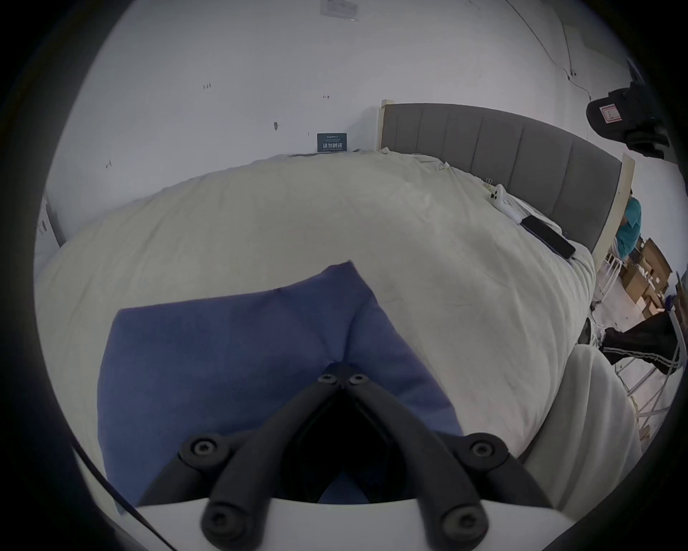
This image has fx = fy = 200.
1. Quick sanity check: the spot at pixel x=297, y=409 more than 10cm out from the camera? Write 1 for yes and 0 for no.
0
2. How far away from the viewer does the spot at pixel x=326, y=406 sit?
Approx. 7.3cm.
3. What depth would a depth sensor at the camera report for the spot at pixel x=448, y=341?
Approx. 16.0cm.
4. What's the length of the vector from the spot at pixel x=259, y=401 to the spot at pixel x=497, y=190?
Approx. 64.6cm.
